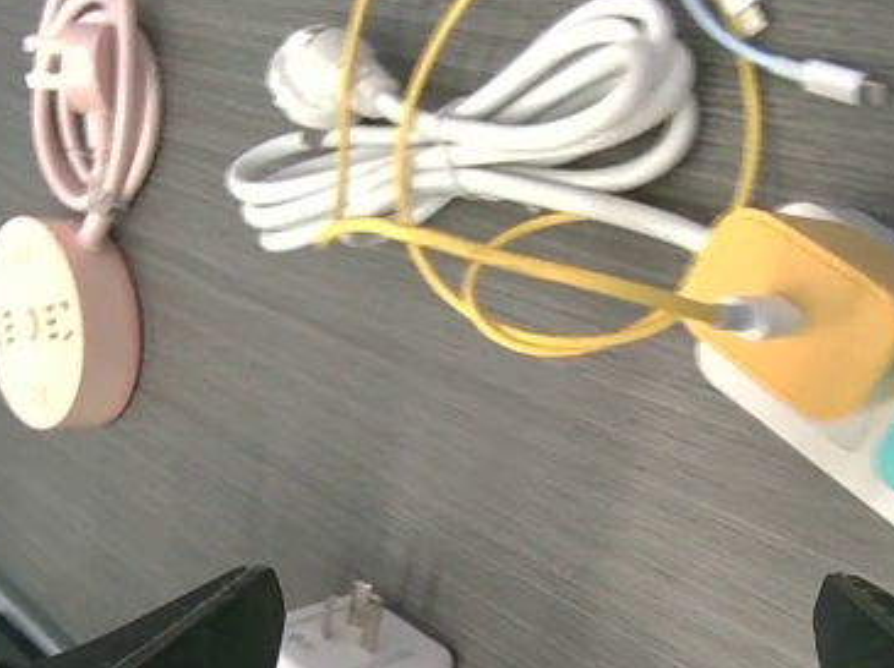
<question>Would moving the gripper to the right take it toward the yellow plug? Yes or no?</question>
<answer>yes</answer>
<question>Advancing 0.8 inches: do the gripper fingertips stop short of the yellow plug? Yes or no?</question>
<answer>yes</answer>
